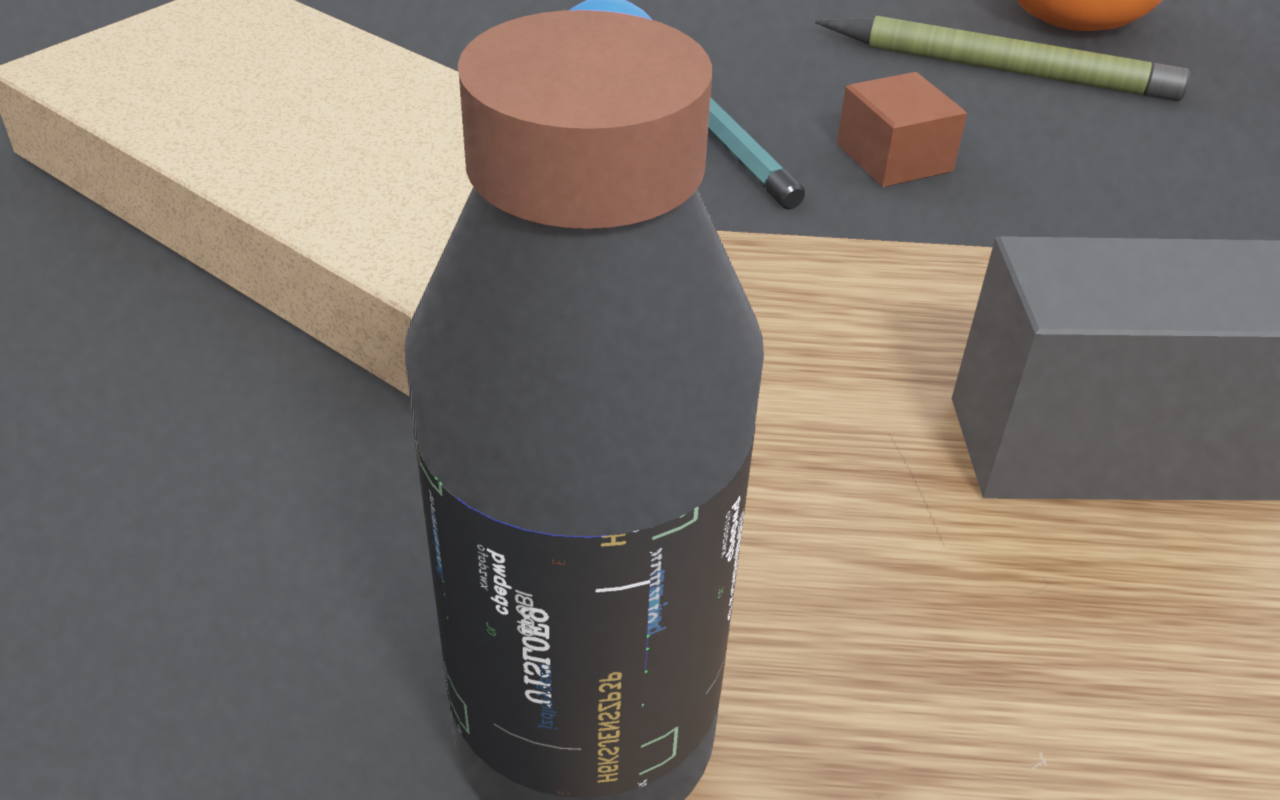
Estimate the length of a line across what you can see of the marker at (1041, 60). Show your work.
Actual size: about 13.4 cm
Endpoints: (815, 22), (1187, 85)
Size in the image = sqrt((1187 - 815)^2 + (85 - 22)^2) = 377 px
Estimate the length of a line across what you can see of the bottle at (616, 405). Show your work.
Actual size: about 4.7 cm
Endpoints: (411, 405), (757, 405)
Size in the image = 757 - 411 = 346 px
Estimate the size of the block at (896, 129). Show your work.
Actual size: about 4.1 cm
Endpoints: (837, 141), (965, 116)
Size in the image = sqrt((965 - 837)^2 + (141 - 116)^2) = 130 px
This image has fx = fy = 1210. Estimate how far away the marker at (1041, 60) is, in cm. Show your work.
Depth = focal length * actual size / size in the image = 1210 * 13.4 / 377 = 43.0 cm
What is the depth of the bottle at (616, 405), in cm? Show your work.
Depth = focal length * actual size / size in the image = 1210 * 4.7 / 346 = 16.4 cm
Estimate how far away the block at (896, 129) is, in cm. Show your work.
Depth = focal length * actual size / size in the image = 1210 * 4.1 / 130 = 38.2 cm
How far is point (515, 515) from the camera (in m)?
0.161
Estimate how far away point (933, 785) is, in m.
0.226
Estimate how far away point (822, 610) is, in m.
0.256
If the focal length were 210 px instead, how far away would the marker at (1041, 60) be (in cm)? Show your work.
Depth = focal length * actual size / size in the image = 210 * 13.4 / 377 = 7.5 cm
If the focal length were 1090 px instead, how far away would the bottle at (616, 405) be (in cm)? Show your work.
Depth = focal length * actual size / size in the image = 1090 * 4.7 / 346 = 14.8 cm
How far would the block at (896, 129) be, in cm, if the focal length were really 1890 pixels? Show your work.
Depth = focal length * actual size / size in the image = 1890 * 4.1 / 130 = 59.6 cm
